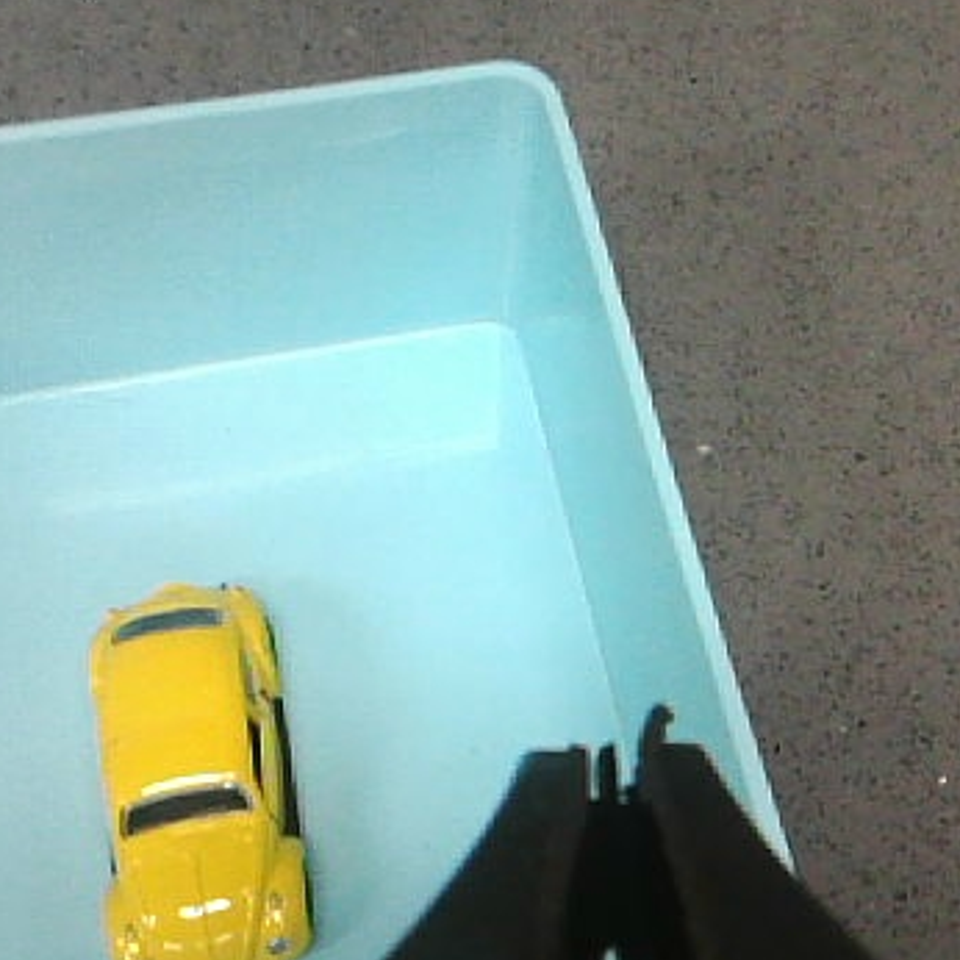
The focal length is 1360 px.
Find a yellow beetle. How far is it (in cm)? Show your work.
Location: (209, 894)
Edge pixels: (105, 792), (291, 777)
Size in pixels = sqrt((291 - 105)^2 + (792 - 777)^2) = 187 px
Real size ≈ 4.4 cm
Distance = focal length * real size / size in pixels = 1360 * 4.4 / 187 = 32.0 cm
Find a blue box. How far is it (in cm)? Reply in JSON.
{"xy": [289, 345], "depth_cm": 43.1}
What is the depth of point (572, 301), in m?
0.363
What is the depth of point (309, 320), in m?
0.423
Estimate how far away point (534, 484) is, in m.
0.418
